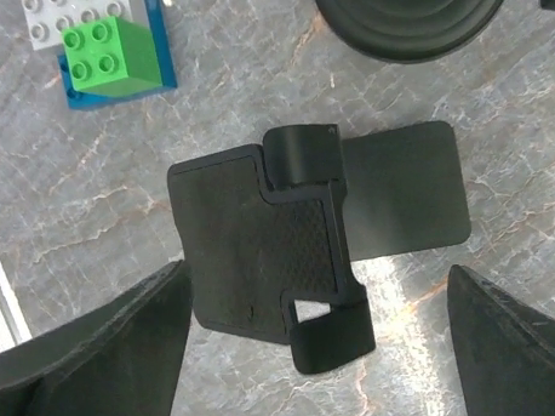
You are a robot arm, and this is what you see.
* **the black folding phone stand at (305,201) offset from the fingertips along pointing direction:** 0.018 metres
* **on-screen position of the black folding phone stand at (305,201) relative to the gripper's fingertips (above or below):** above
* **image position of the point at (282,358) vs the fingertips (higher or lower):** lower
